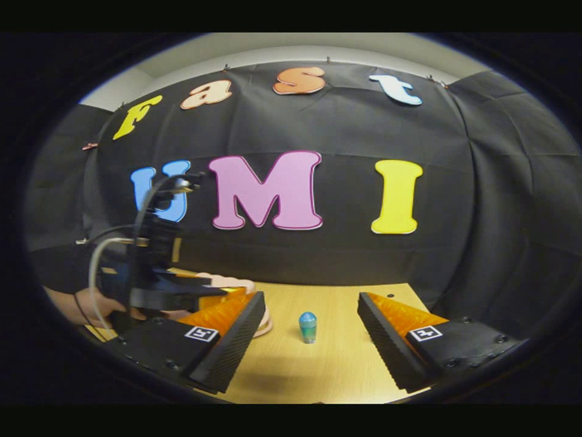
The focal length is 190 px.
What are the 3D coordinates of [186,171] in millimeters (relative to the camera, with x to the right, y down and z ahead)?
(-405, -212, 591)

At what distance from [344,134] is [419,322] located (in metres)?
0.582

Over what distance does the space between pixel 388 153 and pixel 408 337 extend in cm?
59.1

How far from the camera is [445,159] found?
451 millimetres

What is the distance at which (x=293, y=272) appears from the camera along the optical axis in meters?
0.627

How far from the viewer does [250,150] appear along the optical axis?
1.794ft

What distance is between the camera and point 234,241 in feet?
2.050

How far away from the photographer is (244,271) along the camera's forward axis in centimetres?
65.5

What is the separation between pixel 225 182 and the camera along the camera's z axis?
566 millimetres

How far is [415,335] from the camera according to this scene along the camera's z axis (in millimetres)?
51

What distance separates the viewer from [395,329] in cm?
6.9

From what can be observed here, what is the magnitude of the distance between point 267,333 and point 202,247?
43.9cm

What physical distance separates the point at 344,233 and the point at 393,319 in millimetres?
496

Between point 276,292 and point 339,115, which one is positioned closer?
point 339,115

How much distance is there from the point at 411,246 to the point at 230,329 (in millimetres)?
657

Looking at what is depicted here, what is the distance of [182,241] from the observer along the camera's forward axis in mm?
665

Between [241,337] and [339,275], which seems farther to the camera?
[339,275]

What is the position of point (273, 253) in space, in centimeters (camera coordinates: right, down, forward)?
(-6.0, 13.3, 61.6)

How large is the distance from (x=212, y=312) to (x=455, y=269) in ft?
3.013

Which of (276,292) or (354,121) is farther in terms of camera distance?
(276,292)

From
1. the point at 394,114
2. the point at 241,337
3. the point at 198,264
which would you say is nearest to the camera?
the point at 241,337

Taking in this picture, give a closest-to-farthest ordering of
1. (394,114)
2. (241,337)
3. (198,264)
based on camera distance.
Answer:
(241,337), (394,114), (198,264)

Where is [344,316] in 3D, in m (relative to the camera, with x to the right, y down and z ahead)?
(0.160, 0.340, 0.471)
